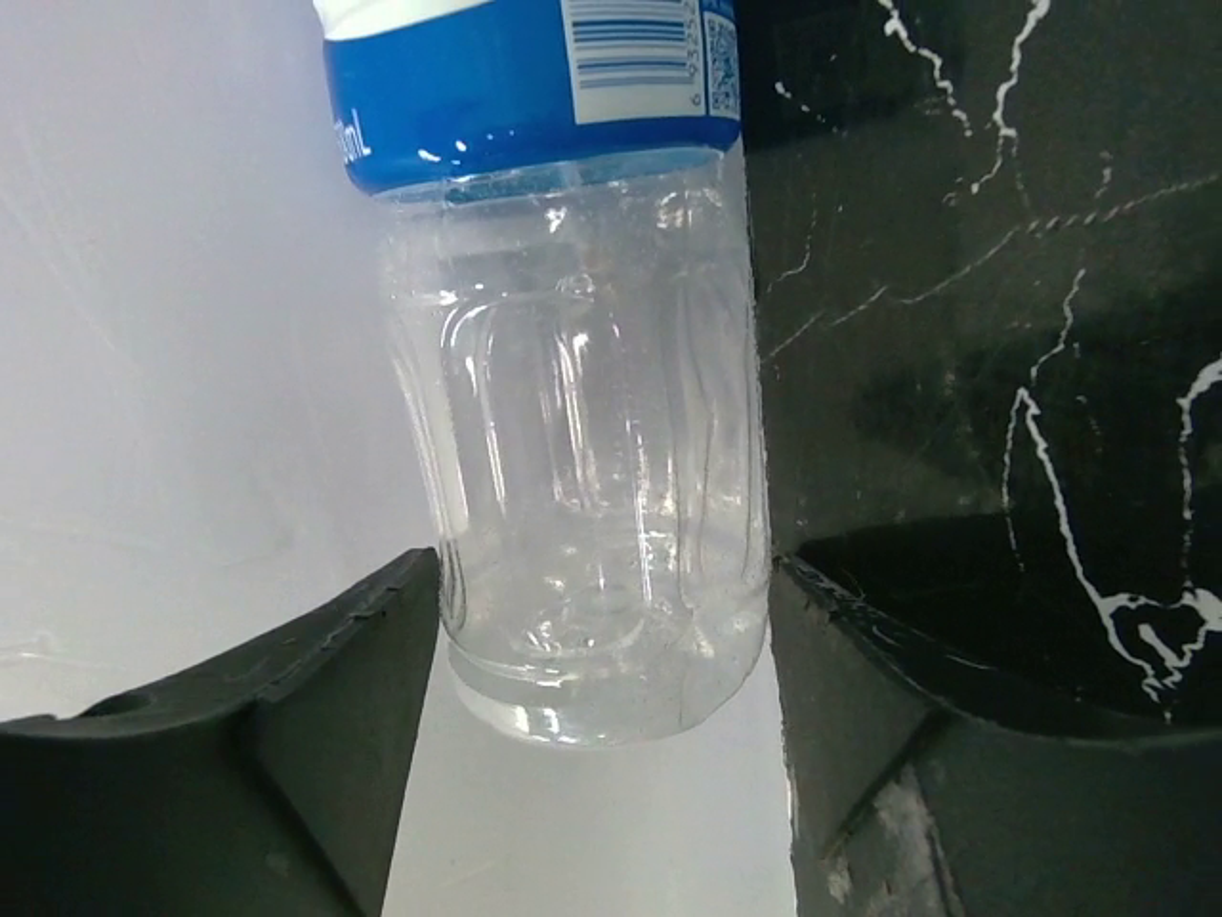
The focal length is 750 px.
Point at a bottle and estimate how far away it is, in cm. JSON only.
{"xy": [541, 142], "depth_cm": 9.9}
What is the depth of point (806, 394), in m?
0.132
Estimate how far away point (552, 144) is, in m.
0.099
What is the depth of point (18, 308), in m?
0.119
